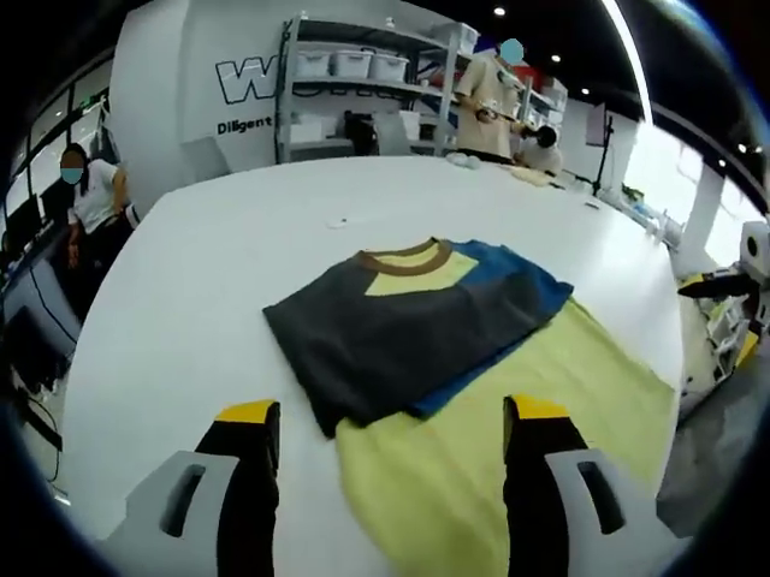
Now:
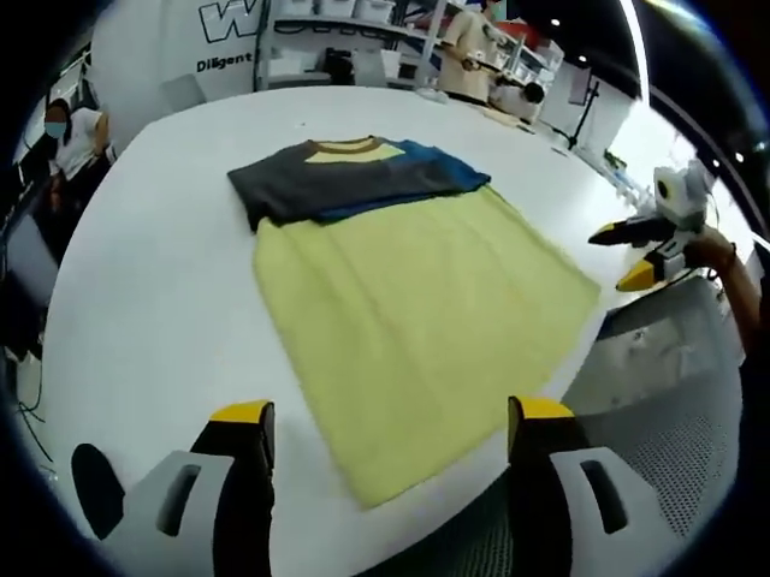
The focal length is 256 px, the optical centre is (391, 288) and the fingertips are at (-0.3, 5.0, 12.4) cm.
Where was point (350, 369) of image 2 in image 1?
out of view
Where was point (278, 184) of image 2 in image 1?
[343, 348]
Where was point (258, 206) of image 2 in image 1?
[329, 403]
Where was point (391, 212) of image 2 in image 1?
[492, 378]
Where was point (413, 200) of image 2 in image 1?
[511, 350]
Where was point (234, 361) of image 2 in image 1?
out of view
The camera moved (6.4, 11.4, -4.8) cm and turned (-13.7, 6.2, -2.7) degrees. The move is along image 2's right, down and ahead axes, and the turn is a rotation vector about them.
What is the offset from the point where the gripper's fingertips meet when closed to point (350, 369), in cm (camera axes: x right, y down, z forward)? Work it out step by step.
In image 1: out of view, so can't triangulate
Depth by eye ≈ 15.8 cm
Right of the camera ≈ -2.6 cm
Down from the camera ≈ 5.2 cm
From the fingertips = (right, down, depth) − fingertips = (-2.6, 5.2, 15.8) − (-0.3, 5.0, 12.4) = (-2.3, 0.2, 3.4) cm
Between the fingers? no
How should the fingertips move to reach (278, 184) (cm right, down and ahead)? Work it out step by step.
In image 1: (343, 348)
Lens distortion: too large to triangulate
Depth by eye ≈ 25.3 cm
Right of the camera ≈ -12.8 cm
Down from the camera ≈ -11.8 cm
From the fingertips = (right, down, depth) − fingertips = (-12.8, -11.8, 25.3) − (-0.3, 5.0, 12.4) = (-12.5, -16.8, 12.9) cm
Between the fingers? no
